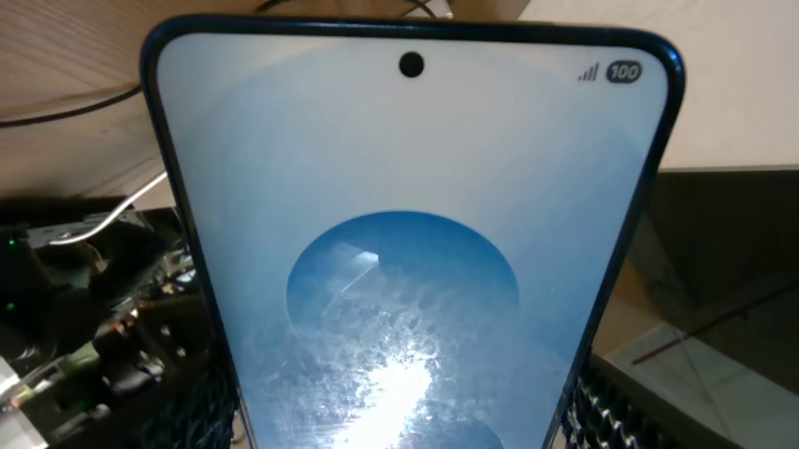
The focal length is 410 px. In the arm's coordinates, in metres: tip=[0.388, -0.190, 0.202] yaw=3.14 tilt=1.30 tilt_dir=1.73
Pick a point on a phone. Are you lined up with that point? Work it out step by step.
Phone: pixel (412, 160)
Where the gripper would land if it went straight down: (398, 368)
Error right in the picture: about 0.027 m
Error up in the picture: about 0.024 m
Picture right, in the arm's axes = (cos(yaw), sin(yaw)) = (cos(3.14), sin(3.14)) = (-1.000, 0.002)
Picture up, in the arm's axes = (-sin(yaw), cos(yaw)) = (-0.002, -1.000)
Move = error right * picture right + error up * picture up = 0.027 * (-1.000, 0.002) + 0.024 * (-0.002, -1.000) = (-0.027, -0.024) m
New position = tip + move = (0.388, -0.190) + (-0.027, -0.024) = (0.361, -0.214) m
Distance to move = sqrt((-0.027)^2 + (-0.024)^2) = 0.036 m
Lined up (within 0.02 m)? 0.036 >= 0.02, so no
